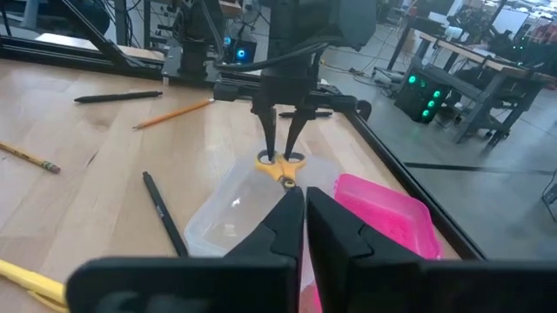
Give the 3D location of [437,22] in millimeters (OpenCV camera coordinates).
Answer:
(2064, -1732, 3612)

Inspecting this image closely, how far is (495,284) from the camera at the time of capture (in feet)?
0.11

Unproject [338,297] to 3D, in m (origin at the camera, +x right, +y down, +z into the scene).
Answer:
(0.015, 0.036, 0.070)

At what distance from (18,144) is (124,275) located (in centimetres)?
44.8

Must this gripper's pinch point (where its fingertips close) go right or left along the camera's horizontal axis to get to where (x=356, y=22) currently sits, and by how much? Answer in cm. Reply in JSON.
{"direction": "right", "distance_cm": 6.9}

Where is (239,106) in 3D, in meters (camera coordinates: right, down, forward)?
(-0.082, -0.103, 0.594)

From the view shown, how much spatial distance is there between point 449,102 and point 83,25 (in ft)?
12.46

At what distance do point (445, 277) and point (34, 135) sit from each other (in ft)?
1.60

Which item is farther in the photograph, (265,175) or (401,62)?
(401,62)

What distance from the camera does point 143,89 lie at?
0.55 metres

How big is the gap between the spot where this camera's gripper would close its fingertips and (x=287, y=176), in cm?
25.6

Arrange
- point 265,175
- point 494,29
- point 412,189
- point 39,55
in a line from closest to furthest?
point 265,175 < point 412,189 < point 39,55 < point 494,29

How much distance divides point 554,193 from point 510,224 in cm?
86.0

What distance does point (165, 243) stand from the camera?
289 millimetres

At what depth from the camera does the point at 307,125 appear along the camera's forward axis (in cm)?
59.9

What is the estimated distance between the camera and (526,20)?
3114 mm

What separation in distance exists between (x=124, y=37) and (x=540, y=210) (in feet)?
11.39

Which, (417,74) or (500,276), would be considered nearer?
(500,276)

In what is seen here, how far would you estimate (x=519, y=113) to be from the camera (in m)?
3.15

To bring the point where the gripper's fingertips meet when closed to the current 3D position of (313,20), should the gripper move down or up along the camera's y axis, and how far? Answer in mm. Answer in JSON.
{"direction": "up", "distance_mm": 162}

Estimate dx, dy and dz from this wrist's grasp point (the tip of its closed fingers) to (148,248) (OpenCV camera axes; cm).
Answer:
(-14.1, 7.5, 17.2)

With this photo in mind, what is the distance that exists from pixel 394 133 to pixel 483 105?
3.304 ft

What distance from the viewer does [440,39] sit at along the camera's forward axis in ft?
11.20

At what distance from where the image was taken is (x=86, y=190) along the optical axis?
1.051 ft

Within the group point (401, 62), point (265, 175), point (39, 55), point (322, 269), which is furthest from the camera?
point (401, 62)

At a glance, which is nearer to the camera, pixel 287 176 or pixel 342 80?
pixel 287 176

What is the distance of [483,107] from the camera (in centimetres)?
298.6
